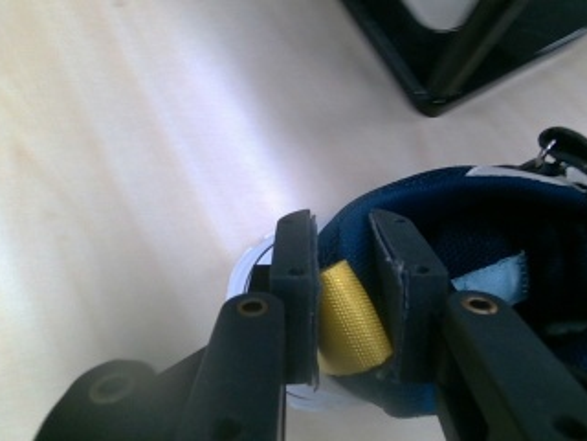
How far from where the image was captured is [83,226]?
7.64 inches

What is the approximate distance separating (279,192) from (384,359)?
0.430 feet

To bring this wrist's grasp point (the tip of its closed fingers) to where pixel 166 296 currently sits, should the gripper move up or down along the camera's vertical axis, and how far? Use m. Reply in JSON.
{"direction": "down", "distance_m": 0.029}

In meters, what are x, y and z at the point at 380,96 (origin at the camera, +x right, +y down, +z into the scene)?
(0.048, -0.069, 0.219)

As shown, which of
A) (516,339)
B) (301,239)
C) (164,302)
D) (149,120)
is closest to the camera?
(516,339)

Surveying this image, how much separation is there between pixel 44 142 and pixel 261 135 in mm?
109

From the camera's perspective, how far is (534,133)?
217 mm

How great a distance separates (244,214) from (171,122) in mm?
63

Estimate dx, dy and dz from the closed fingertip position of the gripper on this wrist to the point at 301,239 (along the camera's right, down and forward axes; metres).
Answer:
(-0.010, -0.002, -0.022)

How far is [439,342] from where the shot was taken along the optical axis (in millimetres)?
74

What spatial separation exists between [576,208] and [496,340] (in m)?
0.065

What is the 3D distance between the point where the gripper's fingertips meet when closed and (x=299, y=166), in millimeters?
101

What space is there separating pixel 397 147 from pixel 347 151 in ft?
0.089

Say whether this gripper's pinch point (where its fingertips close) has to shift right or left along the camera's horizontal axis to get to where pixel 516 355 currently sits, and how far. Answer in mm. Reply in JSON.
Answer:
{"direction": "right", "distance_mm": 20}

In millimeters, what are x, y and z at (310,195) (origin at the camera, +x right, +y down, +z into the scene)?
(9, -13, 203)

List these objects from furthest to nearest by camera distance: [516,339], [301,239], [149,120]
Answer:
1. [149,120]
2. [301,239]
3. [516,339]

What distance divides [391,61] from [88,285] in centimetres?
19.2

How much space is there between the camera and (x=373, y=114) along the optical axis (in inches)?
8.52

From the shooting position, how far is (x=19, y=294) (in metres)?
0.185

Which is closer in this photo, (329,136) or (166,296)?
(166,296)

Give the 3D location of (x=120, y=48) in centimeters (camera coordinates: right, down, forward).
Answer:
(-9.5, -9.4, 22.0)

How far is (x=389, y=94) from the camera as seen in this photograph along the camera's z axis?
0.720ft

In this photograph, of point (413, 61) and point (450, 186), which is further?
point (413, 61)

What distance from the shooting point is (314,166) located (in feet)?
0.681

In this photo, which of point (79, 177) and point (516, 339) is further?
point (79, 177)

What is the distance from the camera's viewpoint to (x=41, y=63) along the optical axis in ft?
0.706

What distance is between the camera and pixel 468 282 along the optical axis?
10.5 centimetres
